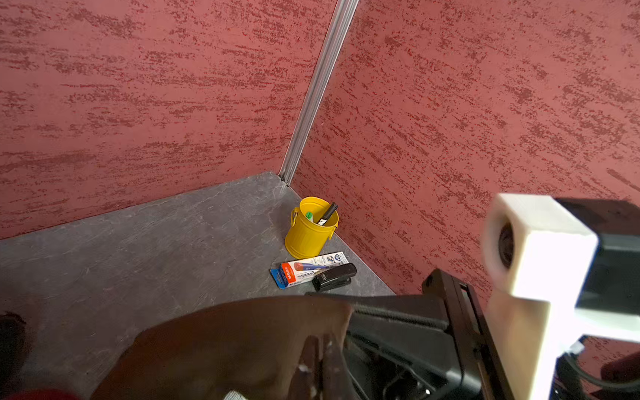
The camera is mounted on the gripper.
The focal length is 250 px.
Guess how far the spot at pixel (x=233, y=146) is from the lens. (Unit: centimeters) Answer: That's 62.7 cm.
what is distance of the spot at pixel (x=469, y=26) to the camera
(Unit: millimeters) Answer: Roughly 478 mm from the viewpoint.
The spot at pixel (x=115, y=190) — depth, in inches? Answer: 19.0 in from the camera.
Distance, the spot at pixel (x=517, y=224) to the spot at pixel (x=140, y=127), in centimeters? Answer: That's roughly 53.9 cm.
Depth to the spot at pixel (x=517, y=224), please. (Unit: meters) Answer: Depth: 0.089 m.
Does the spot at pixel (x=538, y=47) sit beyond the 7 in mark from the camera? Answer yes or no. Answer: yes
